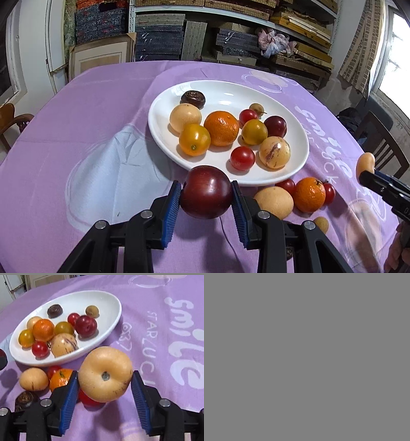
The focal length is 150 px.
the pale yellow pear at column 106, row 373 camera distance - 12 cm
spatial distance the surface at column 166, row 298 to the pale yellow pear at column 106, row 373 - 30 cm
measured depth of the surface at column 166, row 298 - 32 cm
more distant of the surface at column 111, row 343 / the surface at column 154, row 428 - the surface at column 111, row 343
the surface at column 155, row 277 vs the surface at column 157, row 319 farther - the surface at column 155, row 277
